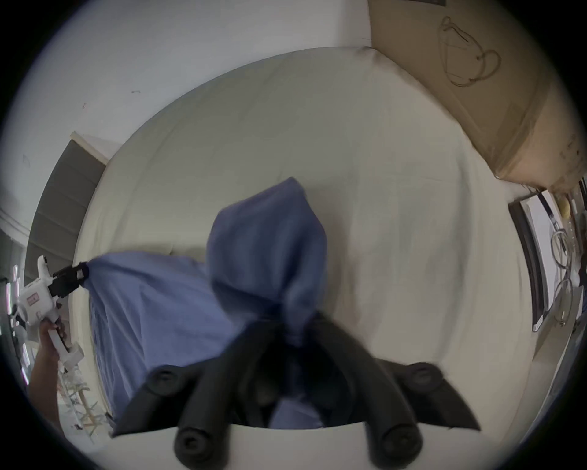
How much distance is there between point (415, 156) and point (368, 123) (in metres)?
0.06

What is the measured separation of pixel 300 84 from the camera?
0.22 metres

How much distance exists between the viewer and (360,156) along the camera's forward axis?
14.5 cm

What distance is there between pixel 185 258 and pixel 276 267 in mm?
93

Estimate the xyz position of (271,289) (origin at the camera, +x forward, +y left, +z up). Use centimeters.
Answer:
(12.1, 1.6, -3.9)

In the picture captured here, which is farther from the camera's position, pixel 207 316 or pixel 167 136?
pixel 167 136

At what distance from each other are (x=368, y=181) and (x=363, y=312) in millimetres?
104

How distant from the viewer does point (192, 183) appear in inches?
7.37

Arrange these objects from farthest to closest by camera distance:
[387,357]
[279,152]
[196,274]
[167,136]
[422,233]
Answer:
[167,136] > [279,152] > [196,274] > [422,233] > [387,357]

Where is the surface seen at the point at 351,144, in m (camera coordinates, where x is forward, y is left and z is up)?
(0.152, -0.058, 0.091)

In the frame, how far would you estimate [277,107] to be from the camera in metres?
0.20

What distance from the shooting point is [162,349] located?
0.12 metres

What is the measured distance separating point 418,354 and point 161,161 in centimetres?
42.8

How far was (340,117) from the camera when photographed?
0.17 m

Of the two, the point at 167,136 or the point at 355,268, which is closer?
the point at 355,268

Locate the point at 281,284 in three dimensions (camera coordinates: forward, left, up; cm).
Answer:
(12.0, 0.8, -3.5)

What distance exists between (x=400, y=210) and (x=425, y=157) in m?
0.08

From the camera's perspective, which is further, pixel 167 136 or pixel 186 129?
pixel 167 136

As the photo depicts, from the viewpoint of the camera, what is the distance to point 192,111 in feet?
0.95

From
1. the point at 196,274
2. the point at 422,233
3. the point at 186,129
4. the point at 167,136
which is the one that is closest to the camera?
the point at 422,233

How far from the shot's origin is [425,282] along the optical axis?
100 mm

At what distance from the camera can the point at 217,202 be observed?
6.48 inches

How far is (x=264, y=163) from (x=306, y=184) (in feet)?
0.17
